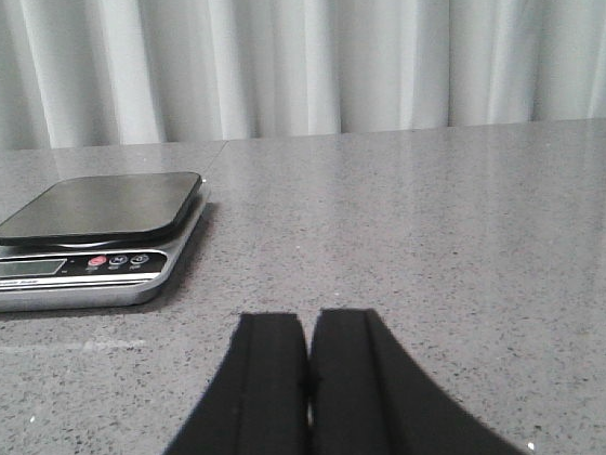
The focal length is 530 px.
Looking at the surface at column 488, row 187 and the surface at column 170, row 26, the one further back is the surface at column 170, row 26.
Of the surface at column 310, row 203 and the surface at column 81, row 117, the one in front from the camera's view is the surface at column 310, row 203.
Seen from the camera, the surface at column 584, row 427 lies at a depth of 238 mm.
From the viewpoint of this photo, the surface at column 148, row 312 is 344 mm away.
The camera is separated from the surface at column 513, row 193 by 511 mm.
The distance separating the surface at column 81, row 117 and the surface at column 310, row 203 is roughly 473 mm.
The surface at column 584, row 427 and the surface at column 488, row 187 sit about 321 mm from each other.
